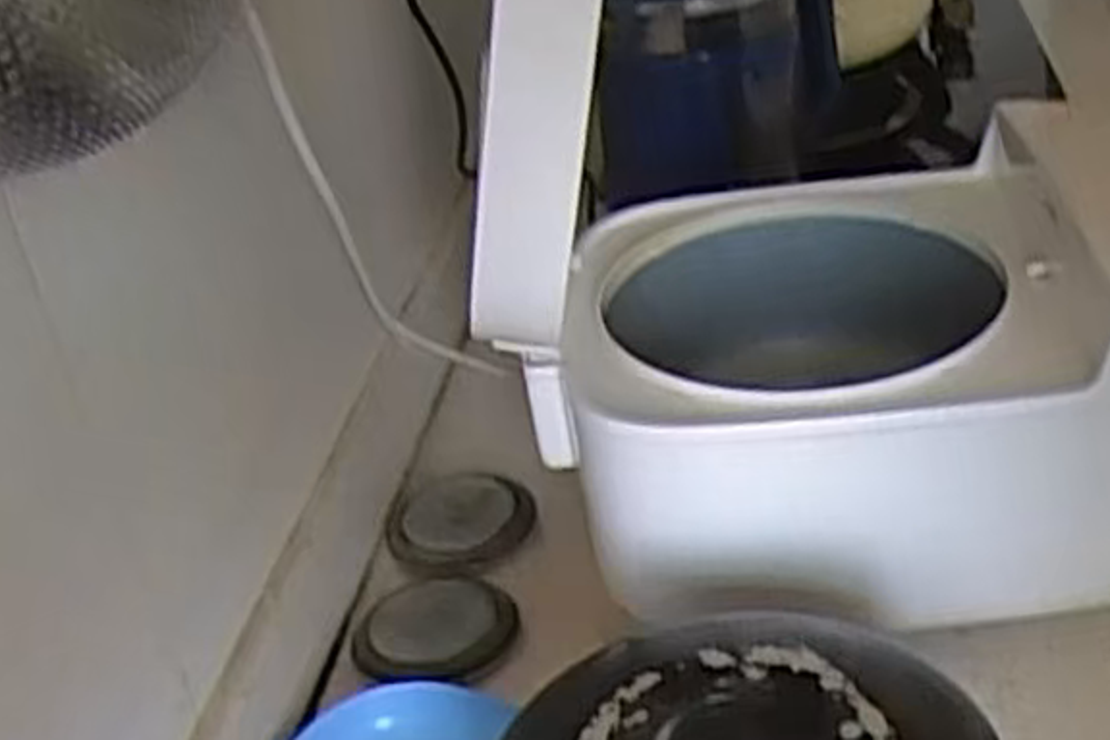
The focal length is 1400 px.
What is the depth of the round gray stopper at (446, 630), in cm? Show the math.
Opposite edges: (353, 630), (518, 630)
Actual span: about 8.4 cm
Span in the image = 518 - 353 = 165 px
Depth = focal length * actual span / span in the image = 1400 * 8.4 / 165 = 71.3 cm
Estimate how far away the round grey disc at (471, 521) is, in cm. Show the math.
Opposite edges: (388, 521), (536, 521)
Actual span: about 8.3 cm
Span in the image = 536 - 388 = 148 px
Depth = focal length * actual span / span in the image = 1400 * 8.3 / 148 = 78.5 cm
